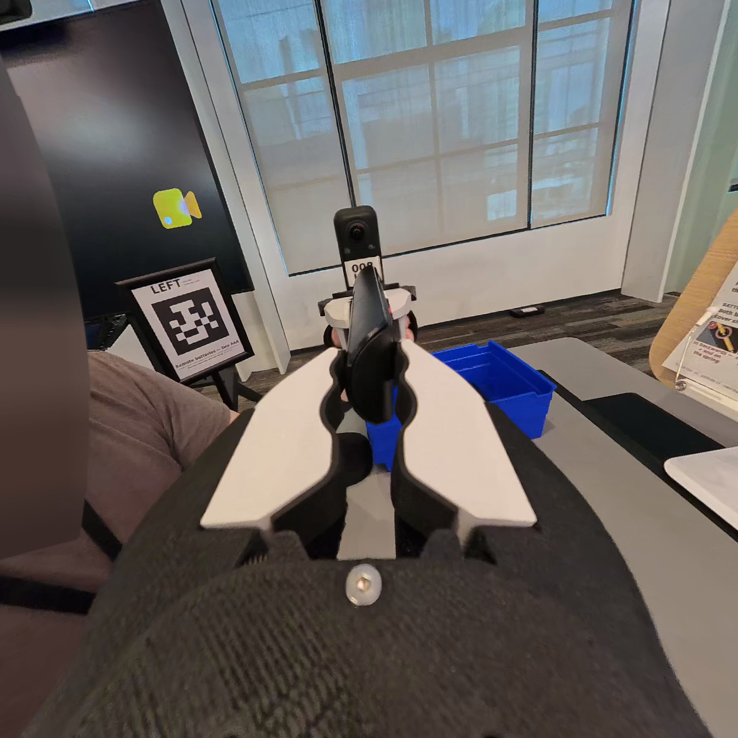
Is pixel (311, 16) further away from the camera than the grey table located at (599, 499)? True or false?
True.
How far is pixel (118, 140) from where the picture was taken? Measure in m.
Roughly 1.16 m.
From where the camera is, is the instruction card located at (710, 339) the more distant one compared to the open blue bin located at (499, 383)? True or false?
False.
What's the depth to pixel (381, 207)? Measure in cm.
Roughly 272 cm.
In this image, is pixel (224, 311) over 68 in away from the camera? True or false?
False.
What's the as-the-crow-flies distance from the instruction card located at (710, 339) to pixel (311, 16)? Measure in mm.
Roughly 3151 mm.
